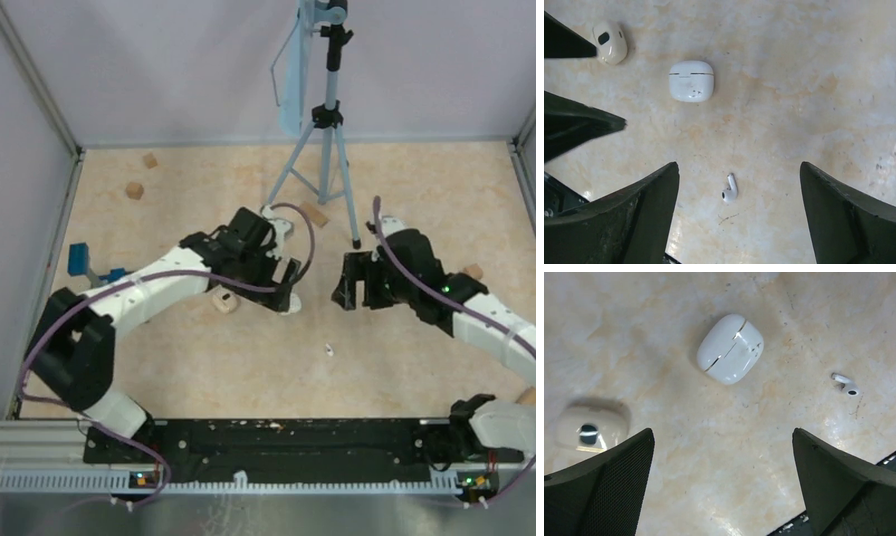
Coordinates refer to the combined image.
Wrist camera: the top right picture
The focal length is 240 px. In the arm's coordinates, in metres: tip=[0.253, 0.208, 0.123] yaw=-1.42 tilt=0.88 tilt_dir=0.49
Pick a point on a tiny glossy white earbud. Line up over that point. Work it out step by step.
Tiny glossy white earbud: at (729, 189)
Where the gripper would land: (780, 147)
Offset right in the picture ≈ -0.061 m
Offset up in the picture ≈ -0.052 m
Picture right, in the arm's axes = (cos(yaw), sin(yaw)) = (cos(-1.42), sin(-1.42)) = (0.150, -0.989)
Picture up, in the arm's axes = (-sin(yaw), cos(yaw)) = (0.989, 0.150)
Move = offset right * picture right + offset up * picture up = -0.061 * (0.150, -0.989) + (-0.052) * (0.989, 0.150) = (-0.061, 0.053) m
Target = tip + move = (0.253, 0.208) + (-0.061, 0.053) = (0.192, 0.261) m
Length of the move = sqrt((-0.061)^2 + 0.053^2) = 0.081 m
Lined up to begin with (within 0.02 m)? 0.081 >= 0.02, so no
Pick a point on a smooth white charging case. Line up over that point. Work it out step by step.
Smooth white charging case: at (691, 81)
Where the gripper would land: (780, 147)
Offset right in the picture ≈ -0.091 m
Offset up in the picture ≈ 0.069 m
Picture right, in the arm's axes = (cos(yaw), sin(yaw)) = (cos(-1.42), sin(-1.42)) = (0.150, -0.989)
Picture up, in the arm's axes = (-sin(yaw), cos(yaw)) = (0.989, 0.150)
Move = offset right * picture right + offset up * picture up = -0.091 * (0.150, -0.989) + 0.069 * (0.989, 0.150) = (0.055, 0.100) m
Target = tip + move = (0.253, 0.208) + (0.055, 0.100) = (0.308, 0.308) m
Length of the move = sqrt(0.055^2 + 0.100^2) = 0.114 m
Lined up to begin with (within 0.02 m)? 0.114 >= 0.02, so no
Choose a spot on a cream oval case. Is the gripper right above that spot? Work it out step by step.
Cream oval case: at (610, 41)
Where the gripper would land: (780, 147)
Offset right in the picture ≈ -0.207 m
Offset up in the picture ≈ 0.126 m
Picture right, in the arm's axes = (cos(yaw), sin(yaw)) = (cos(-1.42), sin(-1.42)) = (0.150, -0.989)
Picture up, in the arm's axes = (-sin(yaw), cos(yaw)) = (0.989, 0.150)
Move = offset right * picture right + offset up * picture up = -0.207 * (0.150, -0.989) + 0.126 * (0.989, 0.150) = (0.094, 0.224) m
Target = tip + move = (0.253, 0.208) + (0.094, 0.224) = (0.347, 0.432) m
Length of the move = sqrt(0.094^2 + 0.224^2) = 0.243 m
Lined up (within 0.02 m)? 0.243 >= 0.02, so no
